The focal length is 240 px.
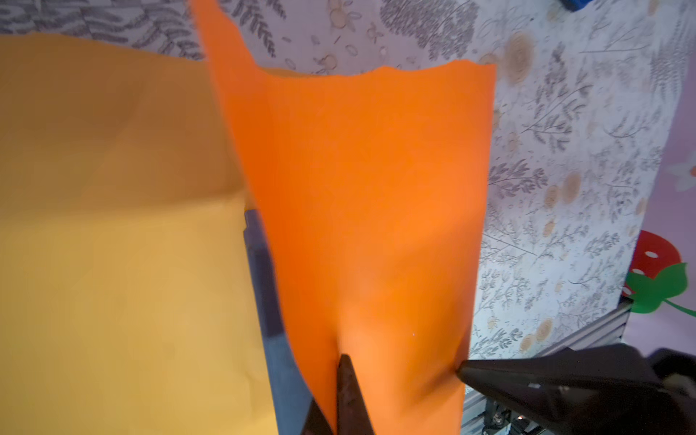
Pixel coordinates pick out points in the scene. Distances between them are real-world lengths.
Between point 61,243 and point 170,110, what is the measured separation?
0.087 metres

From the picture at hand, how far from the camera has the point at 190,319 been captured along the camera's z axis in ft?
0.532

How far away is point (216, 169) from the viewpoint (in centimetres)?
14.8

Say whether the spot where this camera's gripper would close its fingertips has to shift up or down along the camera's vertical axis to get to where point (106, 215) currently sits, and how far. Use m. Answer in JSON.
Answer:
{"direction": "up", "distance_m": 0.058}

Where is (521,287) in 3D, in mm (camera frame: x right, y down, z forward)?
(239, 72, 316)

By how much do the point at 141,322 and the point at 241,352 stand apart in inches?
2.65

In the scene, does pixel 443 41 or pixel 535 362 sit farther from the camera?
pixel 443 41

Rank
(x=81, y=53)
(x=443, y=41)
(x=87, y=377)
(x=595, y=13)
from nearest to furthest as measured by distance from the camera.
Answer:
1. (x=81, y=53)
2. (x=87, y=377)
3. (x=443, y=41)
4. (x=595, y=13)

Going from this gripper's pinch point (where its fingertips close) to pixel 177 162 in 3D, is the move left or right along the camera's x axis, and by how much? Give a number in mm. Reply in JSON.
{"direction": "left", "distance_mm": 91}

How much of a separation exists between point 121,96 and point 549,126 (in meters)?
0.368

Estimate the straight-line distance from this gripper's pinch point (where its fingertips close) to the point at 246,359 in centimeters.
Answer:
12.2

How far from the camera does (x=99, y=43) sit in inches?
4.57

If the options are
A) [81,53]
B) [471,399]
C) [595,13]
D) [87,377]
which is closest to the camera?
[81,53]

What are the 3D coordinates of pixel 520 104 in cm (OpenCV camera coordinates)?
(17.9, -11.4, 23.7)

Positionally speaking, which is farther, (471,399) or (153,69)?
(471,399)

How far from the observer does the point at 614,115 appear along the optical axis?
1.005ft

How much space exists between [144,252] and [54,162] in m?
0.056

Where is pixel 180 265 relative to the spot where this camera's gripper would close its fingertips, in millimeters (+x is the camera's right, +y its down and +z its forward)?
(-97, -30, 58)

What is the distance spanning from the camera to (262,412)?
204mm

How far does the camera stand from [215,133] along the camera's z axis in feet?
0.470

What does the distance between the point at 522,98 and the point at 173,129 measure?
0.298 meters

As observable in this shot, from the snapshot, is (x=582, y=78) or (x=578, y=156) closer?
(x=582, y=78)

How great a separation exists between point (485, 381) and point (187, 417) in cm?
20.4

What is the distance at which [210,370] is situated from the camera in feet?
0.577

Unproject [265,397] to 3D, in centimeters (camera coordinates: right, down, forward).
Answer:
(-5.9, 13.1, 20.1)

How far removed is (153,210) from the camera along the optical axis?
14.0cm

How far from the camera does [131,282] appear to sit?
144 millimetres
